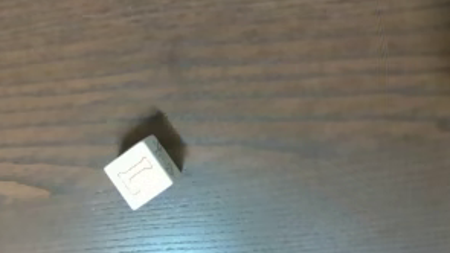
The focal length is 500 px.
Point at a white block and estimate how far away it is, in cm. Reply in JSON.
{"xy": [144, 171], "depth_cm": 28.1}
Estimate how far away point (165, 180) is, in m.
0.280
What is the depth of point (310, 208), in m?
0.301
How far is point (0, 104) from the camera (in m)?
0.322
